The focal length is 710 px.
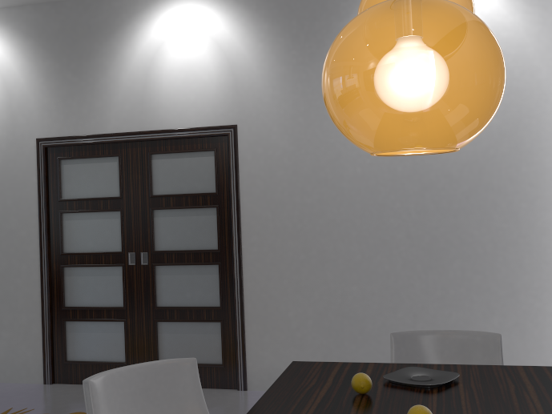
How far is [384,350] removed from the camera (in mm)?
5296

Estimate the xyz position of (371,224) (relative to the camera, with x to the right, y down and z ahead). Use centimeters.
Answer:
(70, 13, 530)

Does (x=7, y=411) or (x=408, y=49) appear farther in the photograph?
(x=7, y=411)

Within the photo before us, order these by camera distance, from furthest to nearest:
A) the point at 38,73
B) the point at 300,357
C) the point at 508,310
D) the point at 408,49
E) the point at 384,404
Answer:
the point at 38,73
the point at 300,357
the point at 508,310
the point at 384,404
the point at 408,49

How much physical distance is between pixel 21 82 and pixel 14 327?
2088 mm

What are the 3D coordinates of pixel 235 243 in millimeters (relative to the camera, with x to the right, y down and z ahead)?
(-312, 285, 5519)

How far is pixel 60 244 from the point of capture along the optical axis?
5.88 meters

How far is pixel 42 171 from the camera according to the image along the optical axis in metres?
5.89

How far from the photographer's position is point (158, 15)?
18.5 feet

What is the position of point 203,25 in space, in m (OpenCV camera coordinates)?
(-0.57, -1.44, 5.57)

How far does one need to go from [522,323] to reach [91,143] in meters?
3.58

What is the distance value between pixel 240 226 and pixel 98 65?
70.6 inches

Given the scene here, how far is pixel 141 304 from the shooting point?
5.74 metres

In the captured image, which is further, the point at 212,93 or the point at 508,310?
the point at 212,93

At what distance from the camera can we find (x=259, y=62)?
5.47 m

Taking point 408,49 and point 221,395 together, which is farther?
point 221,395

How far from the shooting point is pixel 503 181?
16.7 feet

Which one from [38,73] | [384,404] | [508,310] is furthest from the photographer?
[38,73]

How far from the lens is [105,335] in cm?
583

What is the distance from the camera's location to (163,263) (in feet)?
18.7

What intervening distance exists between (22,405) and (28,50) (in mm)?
2885

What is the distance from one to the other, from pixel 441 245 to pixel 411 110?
13.3 ft

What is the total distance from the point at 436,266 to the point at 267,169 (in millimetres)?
1439
